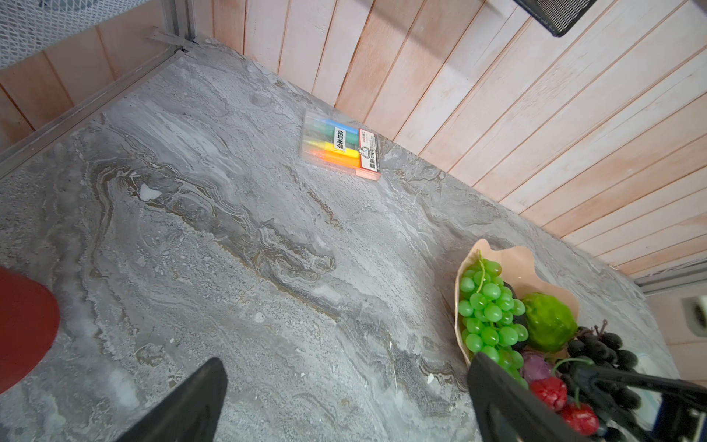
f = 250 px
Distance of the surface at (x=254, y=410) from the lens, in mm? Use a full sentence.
The surface at (x=254, y=410) is at a depth of 224mm.
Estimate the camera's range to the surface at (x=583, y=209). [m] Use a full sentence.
The surface at (x=583, y=209) sits 0.530m from the camera.
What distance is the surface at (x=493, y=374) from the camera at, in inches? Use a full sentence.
From the lens, the surface at (x=493, y=374) is about 3.2in away.
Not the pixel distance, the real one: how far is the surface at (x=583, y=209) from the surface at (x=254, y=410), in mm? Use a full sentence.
distance from the surface at (x=583, y=209) to the surface at (x=254, y=410) is roughly 691mm
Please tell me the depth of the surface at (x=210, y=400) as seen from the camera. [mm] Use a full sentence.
Measured from the camera, the surface at (x=210, y=400) is 83mm away.
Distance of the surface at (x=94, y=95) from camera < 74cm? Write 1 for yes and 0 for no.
1
